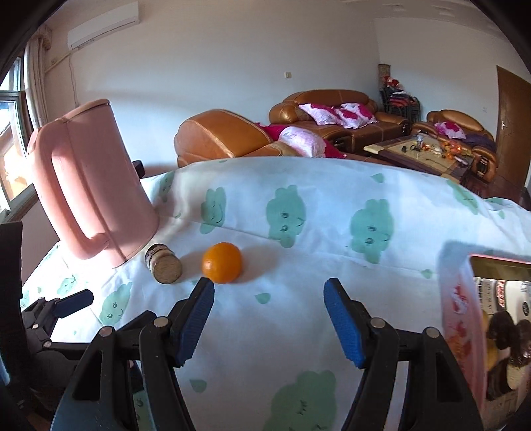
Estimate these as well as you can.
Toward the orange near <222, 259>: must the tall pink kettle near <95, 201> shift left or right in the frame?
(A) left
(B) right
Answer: (B)
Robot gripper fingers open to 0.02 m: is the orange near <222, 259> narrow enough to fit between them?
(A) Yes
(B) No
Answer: (B)
